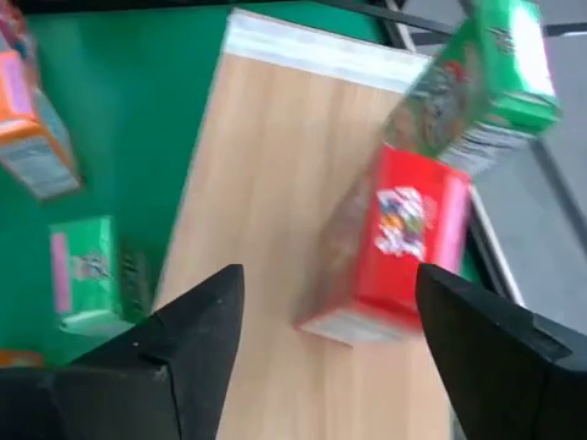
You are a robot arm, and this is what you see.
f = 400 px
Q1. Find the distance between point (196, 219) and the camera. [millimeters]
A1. 268 millimeters

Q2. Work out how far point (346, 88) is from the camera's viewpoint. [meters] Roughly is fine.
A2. 0.33 meters

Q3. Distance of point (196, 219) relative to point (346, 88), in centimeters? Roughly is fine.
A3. 16 centimeters

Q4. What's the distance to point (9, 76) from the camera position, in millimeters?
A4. 306 millimeters

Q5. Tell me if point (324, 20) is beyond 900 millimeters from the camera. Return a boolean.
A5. false

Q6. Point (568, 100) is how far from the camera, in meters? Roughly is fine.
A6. 1.72 meters

